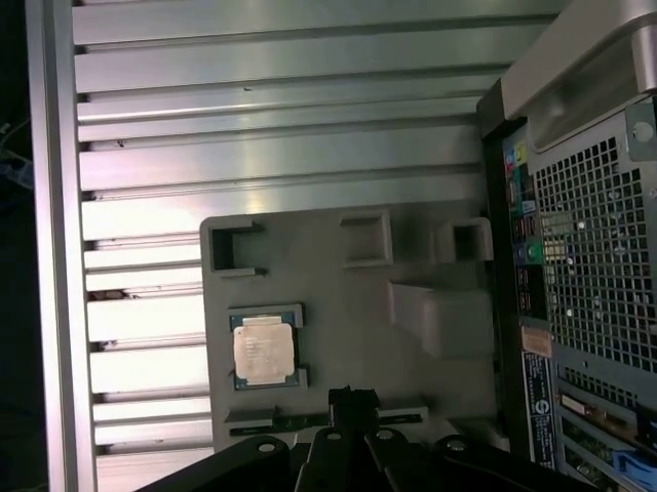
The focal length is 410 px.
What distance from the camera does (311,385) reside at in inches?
12.14

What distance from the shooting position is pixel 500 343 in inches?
11.96

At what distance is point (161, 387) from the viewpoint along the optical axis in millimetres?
313

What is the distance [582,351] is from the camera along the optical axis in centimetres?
22.8

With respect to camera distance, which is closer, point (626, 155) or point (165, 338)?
point (626, 155)

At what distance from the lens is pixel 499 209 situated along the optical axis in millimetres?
303

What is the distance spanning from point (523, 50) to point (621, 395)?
0.872 ft

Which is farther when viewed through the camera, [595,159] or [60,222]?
[60,222]

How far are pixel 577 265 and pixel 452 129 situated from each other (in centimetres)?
14.8

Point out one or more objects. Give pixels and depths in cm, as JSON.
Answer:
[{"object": "cpu", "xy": [264, 350], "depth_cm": 29.4}, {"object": "tray", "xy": [349, 278], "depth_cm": 31.1}]

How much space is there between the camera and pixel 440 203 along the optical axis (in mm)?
316

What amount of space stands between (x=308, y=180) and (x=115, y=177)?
0.153 meters

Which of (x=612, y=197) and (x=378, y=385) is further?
(x=378, y=385)

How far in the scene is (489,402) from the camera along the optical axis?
1.016ft

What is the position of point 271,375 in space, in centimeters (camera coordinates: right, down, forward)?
(-4.1, 9.1, 29.5)

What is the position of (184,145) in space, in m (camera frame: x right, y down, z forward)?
(-0.114, -0.084, 0.321)

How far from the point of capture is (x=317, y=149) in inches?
12.65

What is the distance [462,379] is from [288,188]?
20.0cm
